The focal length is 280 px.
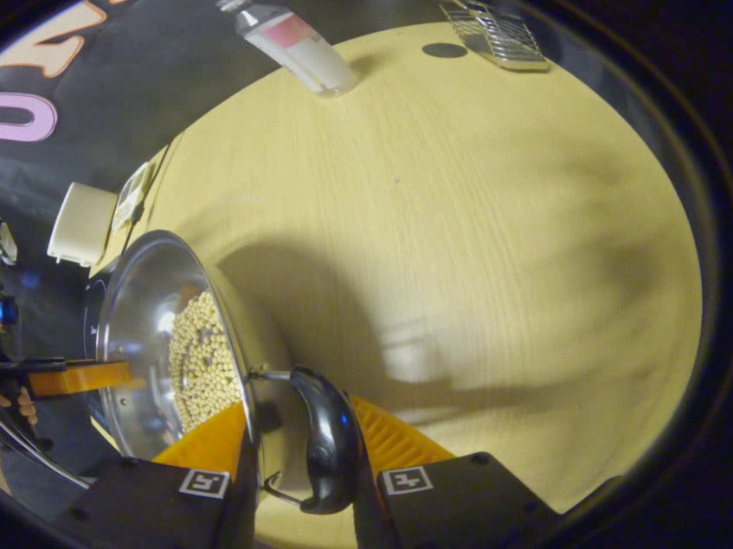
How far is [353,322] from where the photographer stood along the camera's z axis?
0.621ft

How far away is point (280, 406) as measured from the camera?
12.1cm

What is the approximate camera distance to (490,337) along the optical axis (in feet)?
0.502

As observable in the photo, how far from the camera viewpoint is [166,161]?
0.417 m

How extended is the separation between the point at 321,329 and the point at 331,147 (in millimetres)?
188

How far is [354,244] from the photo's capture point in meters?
0.204

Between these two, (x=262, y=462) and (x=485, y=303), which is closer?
(x=262, y=462)

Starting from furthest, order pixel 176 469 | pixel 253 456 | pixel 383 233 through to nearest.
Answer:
pixel 383 233
pixel 253 456
pixel 176 469

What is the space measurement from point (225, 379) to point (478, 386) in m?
0.205

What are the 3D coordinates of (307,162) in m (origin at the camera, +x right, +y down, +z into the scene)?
(-0.051, -0.123, 0.244)

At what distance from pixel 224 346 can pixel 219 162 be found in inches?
11.18

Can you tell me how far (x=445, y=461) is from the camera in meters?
0.071

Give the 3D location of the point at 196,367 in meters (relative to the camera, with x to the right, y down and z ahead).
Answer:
(-0.165, 0.107, 0.222)

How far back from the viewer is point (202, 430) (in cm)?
8.8

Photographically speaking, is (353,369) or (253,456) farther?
(353,369)

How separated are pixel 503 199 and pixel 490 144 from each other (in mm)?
55

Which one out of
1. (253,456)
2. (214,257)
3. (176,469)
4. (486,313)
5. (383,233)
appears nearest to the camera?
(176,469)

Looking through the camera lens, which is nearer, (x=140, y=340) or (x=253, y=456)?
(x=253, y=456)

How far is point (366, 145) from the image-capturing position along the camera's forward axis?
0.222 meters

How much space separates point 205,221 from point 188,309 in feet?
0.432

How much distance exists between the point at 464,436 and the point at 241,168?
371mm

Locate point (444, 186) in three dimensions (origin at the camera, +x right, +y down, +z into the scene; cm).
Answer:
(5.9, -7.1, 18.6)

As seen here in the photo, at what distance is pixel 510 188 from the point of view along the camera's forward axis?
0.167m
